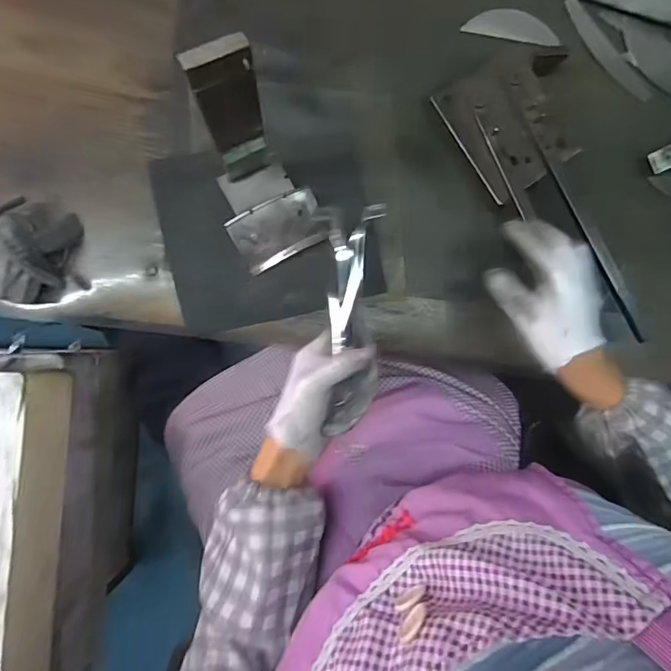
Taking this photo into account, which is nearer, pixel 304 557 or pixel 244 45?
pixel 244 45

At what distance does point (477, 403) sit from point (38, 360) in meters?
0.494

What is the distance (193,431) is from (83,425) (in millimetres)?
128

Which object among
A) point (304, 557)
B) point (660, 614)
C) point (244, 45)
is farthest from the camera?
point (304, 557)

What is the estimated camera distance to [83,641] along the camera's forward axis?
59.3 centimetres

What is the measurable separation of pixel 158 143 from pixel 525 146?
38.6 centimetres

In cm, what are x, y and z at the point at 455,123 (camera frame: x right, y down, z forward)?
(13.1, -23.0, 44.6)

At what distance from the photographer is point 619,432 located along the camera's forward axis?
0.349 m

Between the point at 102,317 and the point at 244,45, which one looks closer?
the point at 244,45

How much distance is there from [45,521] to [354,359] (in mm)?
343

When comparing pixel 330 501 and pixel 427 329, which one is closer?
pixel 330 501

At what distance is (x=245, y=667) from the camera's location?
345 mm

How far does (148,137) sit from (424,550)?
0.445m

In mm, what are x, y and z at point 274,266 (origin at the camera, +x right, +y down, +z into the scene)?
(-58, -71, 448)

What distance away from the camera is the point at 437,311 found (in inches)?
19.36

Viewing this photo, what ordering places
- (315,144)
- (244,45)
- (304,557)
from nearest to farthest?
1. (244,45)
2. (304,557)
3. (315,144)

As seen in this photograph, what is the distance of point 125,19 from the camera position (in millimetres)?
459

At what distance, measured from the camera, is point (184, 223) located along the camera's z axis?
0.457 metres

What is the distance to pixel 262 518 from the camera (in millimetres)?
346

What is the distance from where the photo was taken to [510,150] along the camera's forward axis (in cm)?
45.3

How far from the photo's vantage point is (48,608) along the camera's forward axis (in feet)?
1.562

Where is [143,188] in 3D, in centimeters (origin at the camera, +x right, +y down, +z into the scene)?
(-18.8, -14.9, 45.3)

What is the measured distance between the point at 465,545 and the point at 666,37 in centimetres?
68.2
